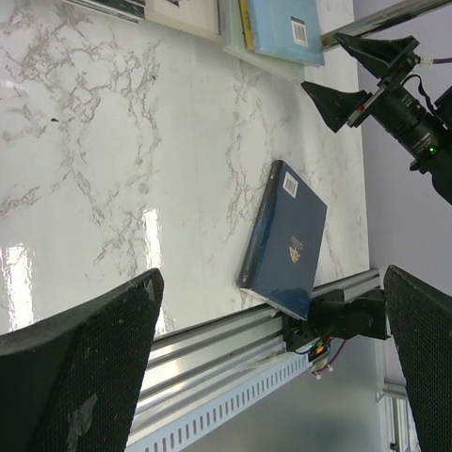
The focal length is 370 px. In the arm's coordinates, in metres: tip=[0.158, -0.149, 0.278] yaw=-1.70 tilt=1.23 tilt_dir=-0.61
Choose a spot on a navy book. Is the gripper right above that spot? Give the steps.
Navy book: at (283, 250)
Where the gripper would land: (26, 271)
Offset right in the picture ≈ 0.338 m
Offset up in the picture ≈ 0.031 m
Picture right, in the arm's axes = (cos(yaw), sin(yaw)) = (cos(-1.70), sin(-1.70)) = (-0.129, -0.992)
Picture up, in the arm's axes = (-sin(yaw), cos(yaw)) = (0.992, -0.129)
Move = offset right × picture right + offset up × picture up = 0.338 × (-0.129, -0.992) + 0.031 × (0.992, -0.129) = (-0.013, -0.339) m
Target = tip + move = (0.158, -0.149) + (-0.013, -0.339) = (0.145, -0.488) m
Length of the move = √((-0.013)² + (-0.339)²) = 0.339 m
Lined up (within 0.02 m)? 0.339 ≥ 0.02, so no
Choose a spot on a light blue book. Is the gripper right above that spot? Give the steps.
Light blue book: at (285, 27)
Where the gripper would land: (26, 271)
Offset right in the picture ≈ 0.219 m
Offset up in the picture ≈ 0.294 m
Picture right, in the arm's axes = (cos(yaw), sin(yaw)) = (cos(-1.70), sin(-1.70)) = (-0.129, -0.992)
Picture up, in the arm's axes = (-sin(yaw), cos(yaw)) = (0.992, -0.129)
Move = offset right × picture right + offset up × picture up = 0.219 × (-0.129, -0.992) + 0.294 × (0.992, -0.129) = (0.263, -0.255) m
Target = tip + move = (0.158, -0.149) + (0.263, -0.255) = (0.421, -0.404) m
Length of the move = √(0.263² + (-0.255)²) = 0.366 m
Lined up (within 0.02 m)? 0.366 ≥ 0.02, so no
